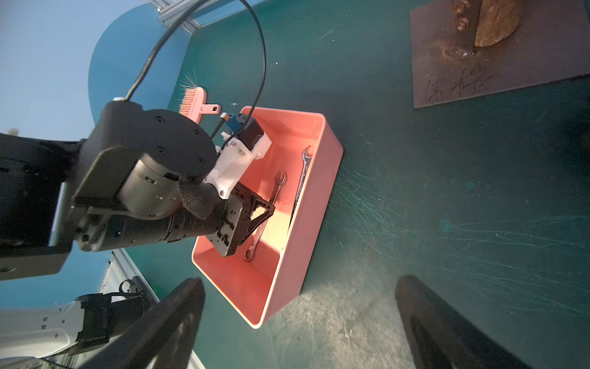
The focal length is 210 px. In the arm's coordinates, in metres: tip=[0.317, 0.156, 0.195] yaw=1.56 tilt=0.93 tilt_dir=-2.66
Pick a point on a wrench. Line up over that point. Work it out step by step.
Wrench: pixel (281, 176)
Spot straight below the gripper: (379, 271)
Offset right in the image ≈ -0.142 m
Offset up in the image ≈ 0.135 m
Image right, in the arm's axes = (cos(yaw), sin(yaw)) = (cos(1.56), sin(1.56)) = (0.011, 1.000)
Image up, in the arm's axes = (-sin(yaw), cos(yaw)) = (-1.000, 0.011)
Move = offset right × image right + offset up × image up = -0.142 × (0.011, 1.000) + 0.135 × (-1.000, 0.011) = (-0.137, -0.141) m
Target = tip + move = (0.317, 0.156) + (-0.137, -0.141) = (0.180, 0.015) m
Length of the move = √((-0.137)² + (-0.141)²) = 0.197 m
Lined up already (within 0.02 m)? 0.197 ≥ 0.02, so no
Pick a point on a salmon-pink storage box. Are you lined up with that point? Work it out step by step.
Salmon-pink storage box: pixel (259, 285)
Spot straight below the gripper: (379, 271)
Offset right in the image ≈ -0.162 m
Offset up in the image ≈ -0.023 m
Image right, in the arm's axes = (cos(yaw), sin(yaw)) = (cos(1.56), sin(1.56)) = (0.011, 1.000)
Image up, in the arm's axes = (-sin(yaw), cos(yaw)) = (-1.000, 0.011)
Move = offset right × image right + offset up × image up = -0.162 × (0.011, 1.000) + (-0.023) × (-1.000, 0.011) = (0.021, -0.162) m
Target = tip + move = (0.317, 0.156) + (0.021, -0.162) = (0.338, -0.006) m
Length of the move = √(0.021² + (-0.162)²) = 0.163 m
Lined up (within 0.02 m)? 0.163 ≥ 0.02, so no
